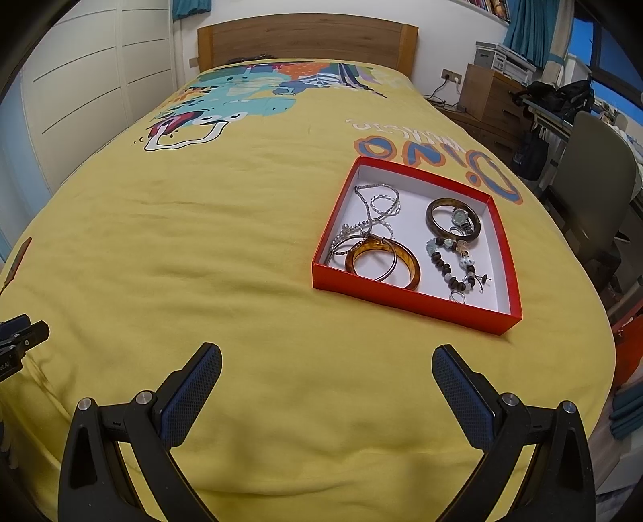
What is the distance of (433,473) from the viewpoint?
0.400 feet

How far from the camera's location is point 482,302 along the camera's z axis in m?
0.23

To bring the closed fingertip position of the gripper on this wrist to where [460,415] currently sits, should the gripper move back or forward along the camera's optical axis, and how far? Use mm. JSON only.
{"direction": "back", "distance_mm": 55}

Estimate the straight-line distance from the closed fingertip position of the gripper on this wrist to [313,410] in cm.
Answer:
6.6

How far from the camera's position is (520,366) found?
0.576 ft

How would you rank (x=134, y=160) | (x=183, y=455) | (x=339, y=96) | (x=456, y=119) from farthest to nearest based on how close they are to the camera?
(x=456, y=119) → (x=339, y=96) → (x=134, y=160) → (x=183, y=455)

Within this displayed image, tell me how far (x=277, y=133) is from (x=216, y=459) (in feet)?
1.69

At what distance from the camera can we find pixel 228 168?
350mm

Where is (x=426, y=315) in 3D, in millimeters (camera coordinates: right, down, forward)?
(88, 37, 206)

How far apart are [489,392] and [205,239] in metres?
0.29

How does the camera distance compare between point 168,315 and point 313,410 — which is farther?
point 168,315

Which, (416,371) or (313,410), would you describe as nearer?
(313,410)

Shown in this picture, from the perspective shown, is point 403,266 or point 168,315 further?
point 403,266

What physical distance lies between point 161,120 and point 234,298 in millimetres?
850

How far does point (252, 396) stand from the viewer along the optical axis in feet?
0.52

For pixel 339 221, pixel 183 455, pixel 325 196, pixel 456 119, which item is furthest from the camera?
pixel 456 119

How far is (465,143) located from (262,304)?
66.8 centimetres

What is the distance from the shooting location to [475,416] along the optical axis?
6.4cm

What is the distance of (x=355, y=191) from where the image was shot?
0.33m

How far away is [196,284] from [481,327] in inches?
10.92

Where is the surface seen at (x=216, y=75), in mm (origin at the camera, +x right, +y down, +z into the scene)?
(-675, -1210, 1031)

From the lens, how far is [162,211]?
29.0cm

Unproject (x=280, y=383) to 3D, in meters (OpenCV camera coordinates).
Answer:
(-0.034, 0.080, 0.166)

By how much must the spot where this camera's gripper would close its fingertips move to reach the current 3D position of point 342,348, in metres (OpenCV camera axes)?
(0.011, 0.022, 0.058)

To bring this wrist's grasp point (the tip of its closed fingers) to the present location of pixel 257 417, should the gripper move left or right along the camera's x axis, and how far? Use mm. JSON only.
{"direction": "left", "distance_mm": 50}

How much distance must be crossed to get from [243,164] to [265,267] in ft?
0.73

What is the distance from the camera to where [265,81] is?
36.61 inches
